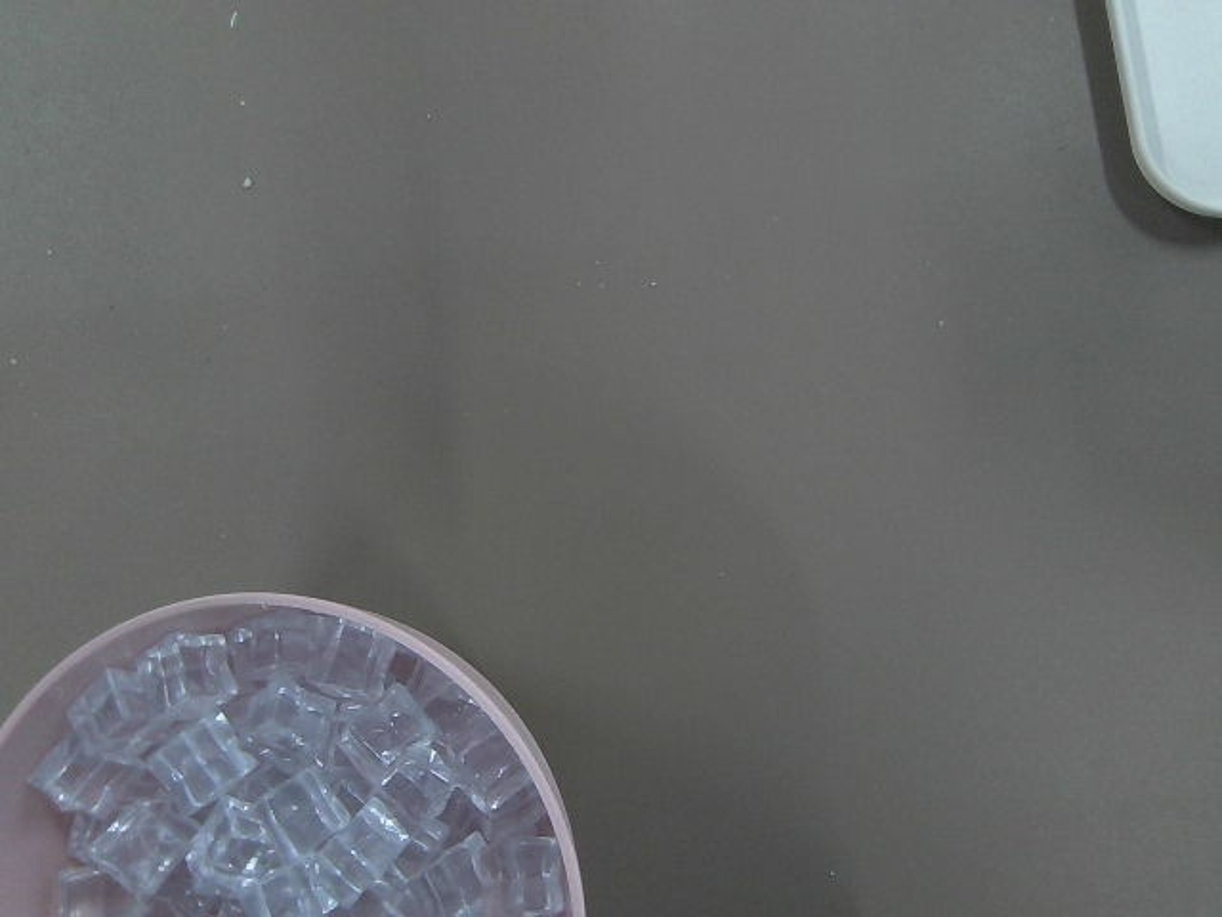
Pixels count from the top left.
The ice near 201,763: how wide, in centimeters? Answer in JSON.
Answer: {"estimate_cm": 2.8}
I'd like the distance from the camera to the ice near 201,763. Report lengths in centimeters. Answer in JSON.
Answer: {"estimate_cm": 29.6}
